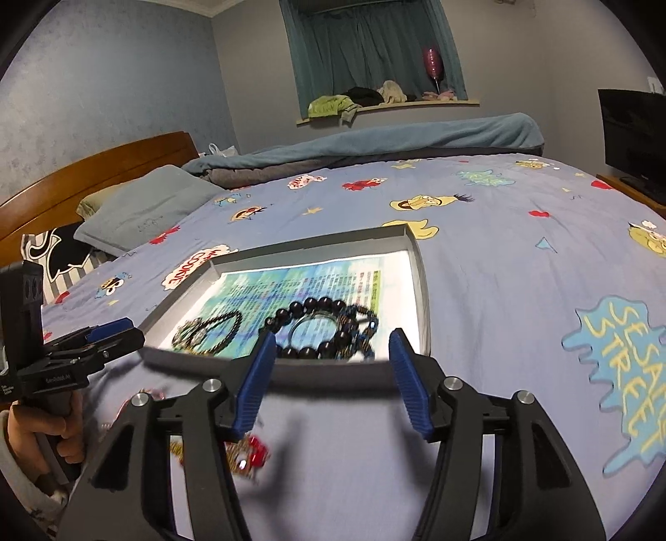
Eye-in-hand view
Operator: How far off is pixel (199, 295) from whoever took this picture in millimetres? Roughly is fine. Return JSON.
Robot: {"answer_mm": 330}
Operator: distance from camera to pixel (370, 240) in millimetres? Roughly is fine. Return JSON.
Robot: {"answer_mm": 298}
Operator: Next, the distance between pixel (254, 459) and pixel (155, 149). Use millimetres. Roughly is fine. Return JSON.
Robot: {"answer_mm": 1788}
